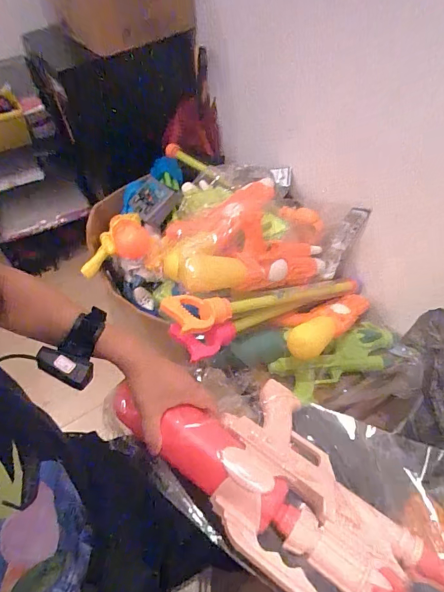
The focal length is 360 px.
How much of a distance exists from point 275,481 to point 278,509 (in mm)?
28

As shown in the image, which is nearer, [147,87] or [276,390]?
[276,390]

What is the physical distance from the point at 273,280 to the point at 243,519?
479 millimetres

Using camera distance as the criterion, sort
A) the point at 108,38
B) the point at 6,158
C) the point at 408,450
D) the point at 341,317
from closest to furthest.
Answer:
the point at 408,450 → the point at 341,317 → the point at 108,38 → the point at 6,158

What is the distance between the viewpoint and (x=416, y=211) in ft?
2.706

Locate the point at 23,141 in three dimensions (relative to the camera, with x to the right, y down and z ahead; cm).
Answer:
(-71.7, -56.0, 127.6)

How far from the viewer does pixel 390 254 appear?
3.016ft

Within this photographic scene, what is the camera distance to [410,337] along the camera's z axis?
25.79 inches

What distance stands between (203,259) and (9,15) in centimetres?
107.3

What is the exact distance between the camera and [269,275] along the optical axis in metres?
0.788

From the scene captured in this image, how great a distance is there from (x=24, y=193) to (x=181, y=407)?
1.248 metres

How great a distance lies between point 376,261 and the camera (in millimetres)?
951

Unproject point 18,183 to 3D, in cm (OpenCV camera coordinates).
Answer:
(-77.6, -42.9, 134.4)

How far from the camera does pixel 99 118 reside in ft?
4.163

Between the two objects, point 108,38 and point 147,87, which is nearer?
point 108,38

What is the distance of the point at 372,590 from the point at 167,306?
473 millimetres

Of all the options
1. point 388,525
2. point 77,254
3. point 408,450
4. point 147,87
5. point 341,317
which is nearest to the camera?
point 388,525

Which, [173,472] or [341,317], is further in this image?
[341,317]

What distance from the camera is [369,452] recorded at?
0.533 m

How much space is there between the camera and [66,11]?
1.012 metres

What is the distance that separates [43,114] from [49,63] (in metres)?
0.168

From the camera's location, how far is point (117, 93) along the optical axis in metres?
1.186

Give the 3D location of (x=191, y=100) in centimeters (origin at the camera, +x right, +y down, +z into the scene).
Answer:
(-9.6, -62.3, 114.1)
